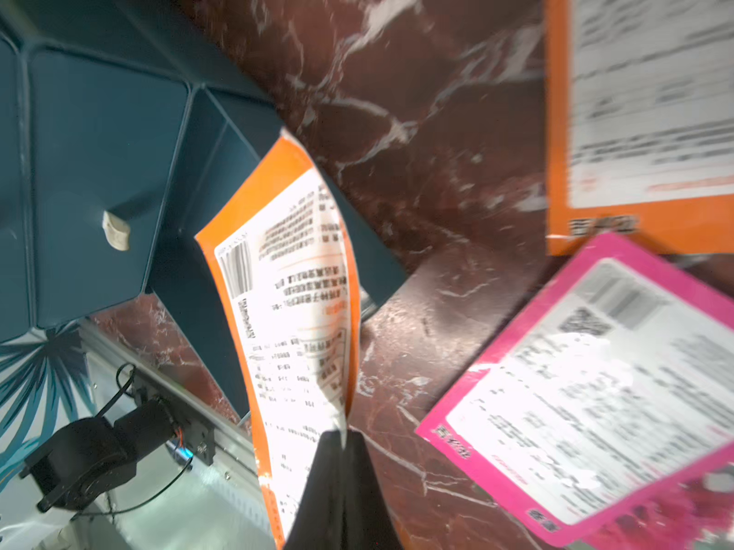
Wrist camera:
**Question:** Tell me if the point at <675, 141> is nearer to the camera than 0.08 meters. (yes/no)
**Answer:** No

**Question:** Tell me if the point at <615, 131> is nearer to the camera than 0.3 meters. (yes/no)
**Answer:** Yes

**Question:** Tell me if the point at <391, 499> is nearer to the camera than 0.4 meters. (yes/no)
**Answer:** Yes

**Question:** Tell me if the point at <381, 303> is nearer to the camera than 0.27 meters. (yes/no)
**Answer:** Yes

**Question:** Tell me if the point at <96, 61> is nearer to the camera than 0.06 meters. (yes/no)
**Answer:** No

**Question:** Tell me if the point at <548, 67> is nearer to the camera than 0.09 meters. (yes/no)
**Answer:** No

